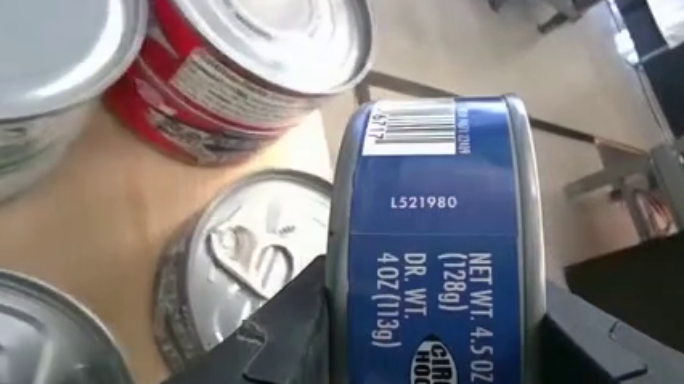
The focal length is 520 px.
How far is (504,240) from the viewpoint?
80mm

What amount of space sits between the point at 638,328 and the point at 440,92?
1301 mm

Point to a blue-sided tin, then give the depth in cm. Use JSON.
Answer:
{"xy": [435, 286], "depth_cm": 8.0}

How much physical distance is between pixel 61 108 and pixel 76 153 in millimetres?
64

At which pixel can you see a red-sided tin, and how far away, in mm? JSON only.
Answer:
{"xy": [241, 28], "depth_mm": 162}

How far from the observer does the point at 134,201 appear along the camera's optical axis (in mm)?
184

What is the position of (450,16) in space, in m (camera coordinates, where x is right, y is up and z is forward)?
(0.557, 0.895, 2.649)

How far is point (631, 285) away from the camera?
211.3 centimetres

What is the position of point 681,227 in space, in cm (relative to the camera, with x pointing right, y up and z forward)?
(155.0, -16.1, 227.9)

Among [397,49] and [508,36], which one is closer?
[397,49]

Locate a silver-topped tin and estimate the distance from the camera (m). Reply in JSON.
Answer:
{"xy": [241, 270], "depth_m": 0.166}

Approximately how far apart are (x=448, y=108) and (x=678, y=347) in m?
2.371

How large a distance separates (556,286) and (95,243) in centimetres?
14.2

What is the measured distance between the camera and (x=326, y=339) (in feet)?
0.259

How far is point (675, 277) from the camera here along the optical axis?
1.988 m

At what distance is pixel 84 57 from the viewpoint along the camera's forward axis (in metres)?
0.126

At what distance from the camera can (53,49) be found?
12.1 centimetres

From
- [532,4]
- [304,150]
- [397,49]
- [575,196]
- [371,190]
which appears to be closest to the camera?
[371,190]

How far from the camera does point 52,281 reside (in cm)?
15.9

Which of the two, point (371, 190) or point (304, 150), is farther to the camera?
point (304, 150)
